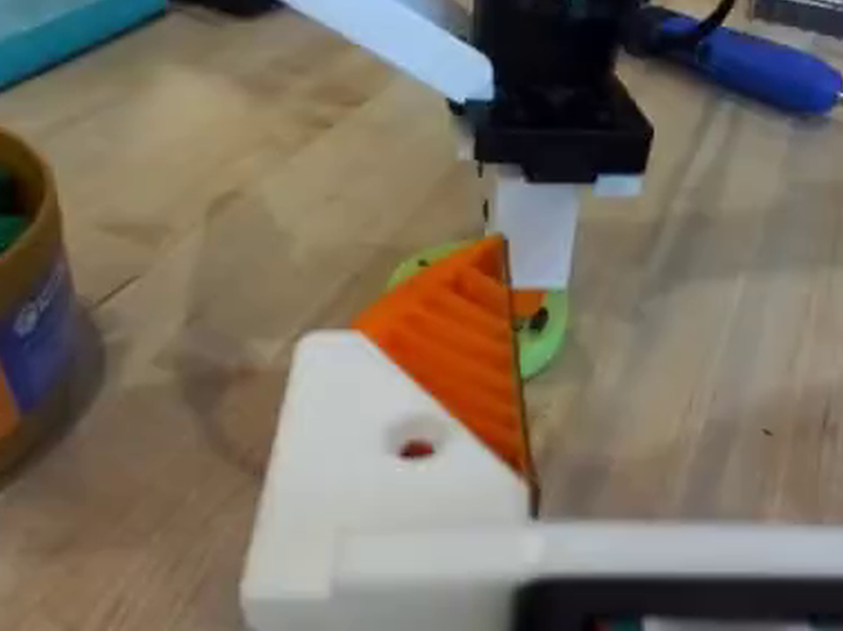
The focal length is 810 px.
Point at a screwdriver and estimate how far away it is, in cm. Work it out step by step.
Pixel: (768, 72)
Opposite edges: (738, 91), (757, 36)
Size in the image = √((757 - 738)² + (91 - 36)²) = 58 px
True size ≈ 4.4 cm
Depth = focal length · true size / size in the image = 810 · 4.4 / 58 = 61.4 cm
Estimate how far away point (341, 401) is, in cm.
11.5
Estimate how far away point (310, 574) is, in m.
0.091
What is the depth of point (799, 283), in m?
0.462
